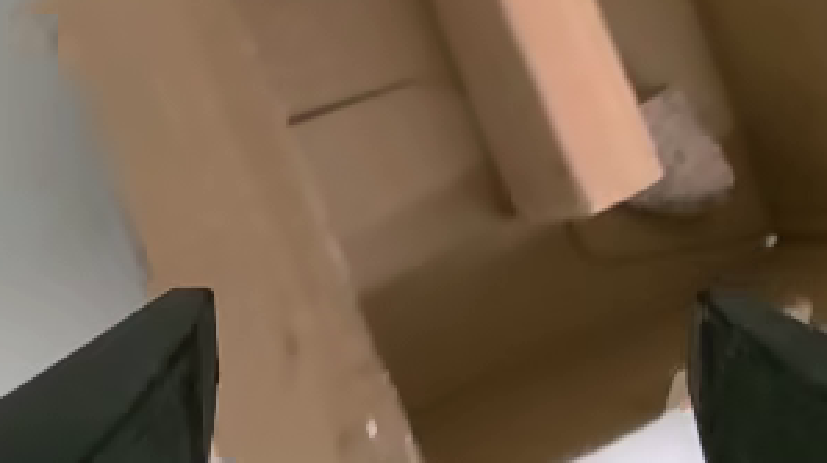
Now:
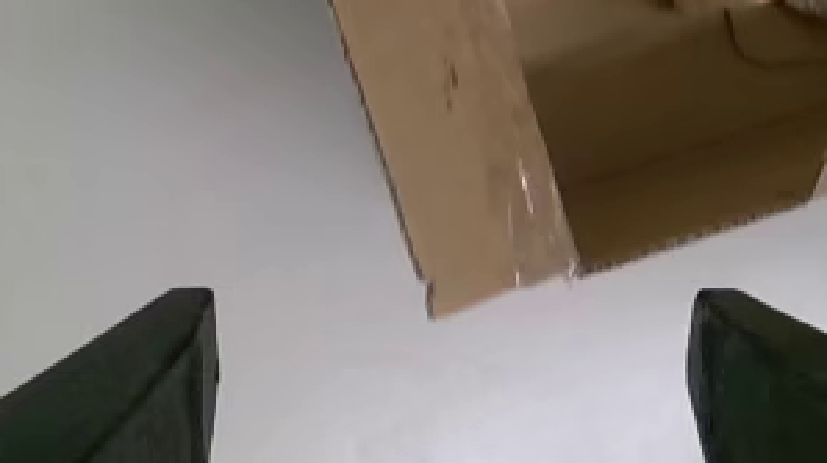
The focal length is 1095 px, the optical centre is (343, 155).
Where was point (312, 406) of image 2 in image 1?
out of view
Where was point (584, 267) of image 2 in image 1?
out of view
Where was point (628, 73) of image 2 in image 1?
[477, 284]
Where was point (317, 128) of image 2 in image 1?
hidden
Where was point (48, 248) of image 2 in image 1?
out of view
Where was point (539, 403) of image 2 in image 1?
out of view
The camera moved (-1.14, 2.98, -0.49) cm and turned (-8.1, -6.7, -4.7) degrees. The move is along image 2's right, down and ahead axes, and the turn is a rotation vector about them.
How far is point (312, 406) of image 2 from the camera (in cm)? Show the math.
Match in image 1: out of view, so can't triangulate
Depth ≈ 43.1 cm
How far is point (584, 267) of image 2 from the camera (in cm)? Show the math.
Match in image 1: out of view, so can't triangulate
Depth ≈ 33.2 cm
